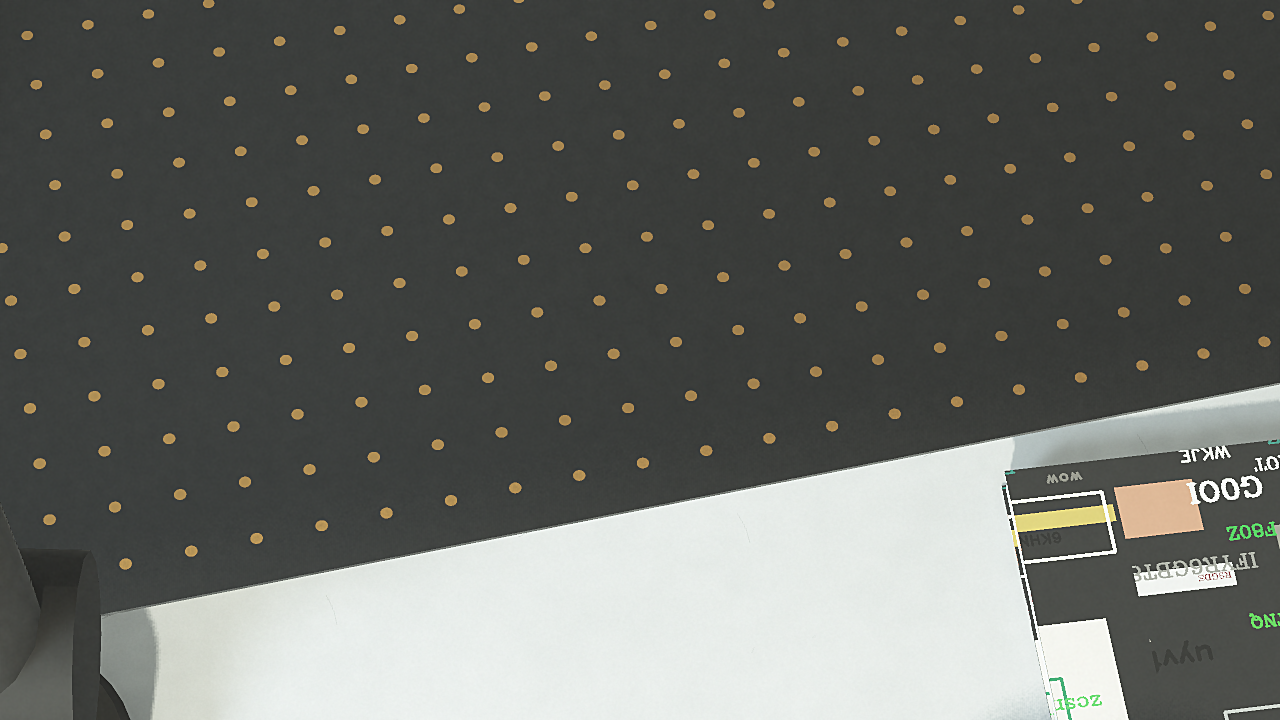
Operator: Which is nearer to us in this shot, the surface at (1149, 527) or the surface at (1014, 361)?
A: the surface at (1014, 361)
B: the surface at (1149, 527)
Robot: B
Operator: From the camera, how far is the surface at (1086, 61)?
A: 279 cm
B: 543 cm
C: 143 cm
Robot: A
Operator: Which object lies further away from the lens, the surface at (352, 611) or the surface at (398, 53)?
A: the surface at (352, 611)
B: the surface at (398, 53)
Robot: B
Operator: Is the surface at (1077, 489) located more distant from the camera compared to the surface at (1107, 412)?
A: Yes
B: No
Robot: B
